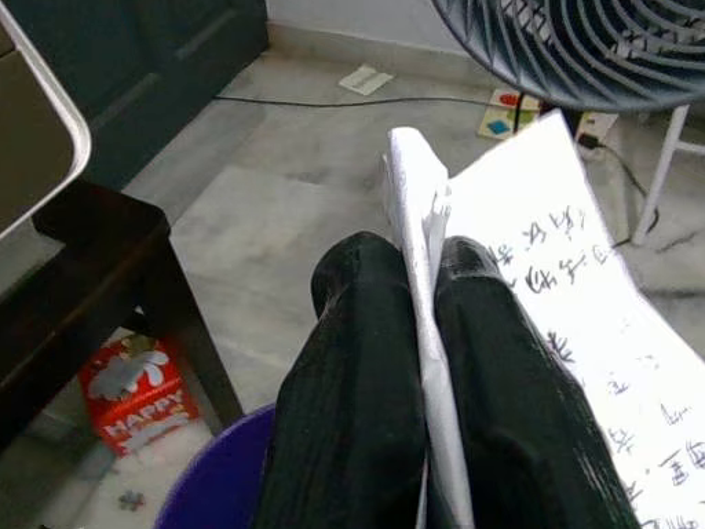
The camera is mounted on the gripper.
- What is the depth value of the red packet at pixel <131, 390>?
- roughly 29.3 inches
- What is the depth value of the point at <288, 325>?
- roughly 36.1 inches
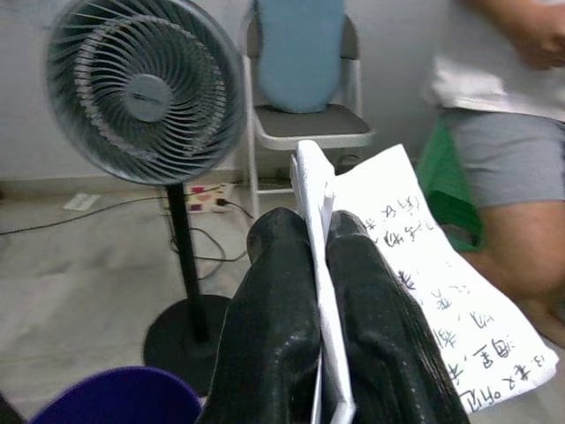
- What is the depth value of the point at <138, 359>?
- roughly 34.7 inches
- What is the depth value of the point at <107, 320>?
- roughly 38.1 inches
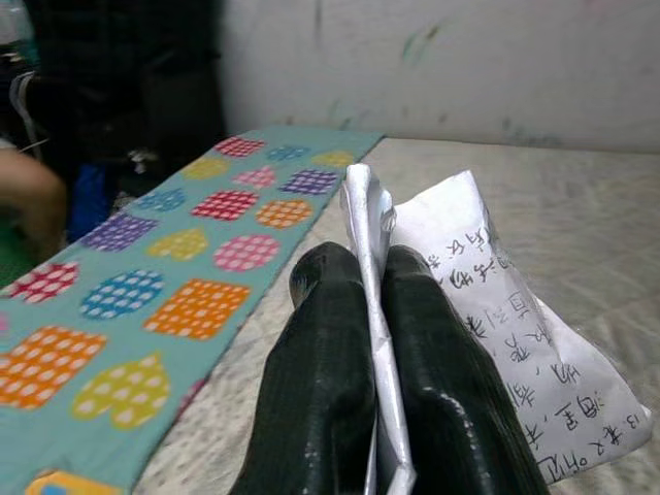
- What is the depth value of the point at <551, 17>?
- roughly 42.1 inches
- What is the depth value of the folded paper at pixel <484, 310>?
- roughly 4.3 inches
